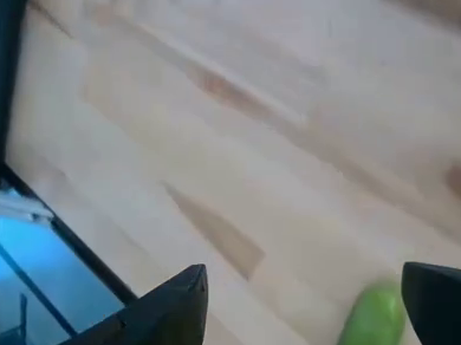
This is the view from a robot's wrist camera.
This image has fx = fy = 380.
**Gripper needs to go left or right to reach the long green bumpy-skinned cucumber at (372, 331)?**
right

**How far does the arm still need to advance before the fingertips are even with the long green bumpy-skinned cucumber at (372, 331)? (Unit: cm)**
9.0

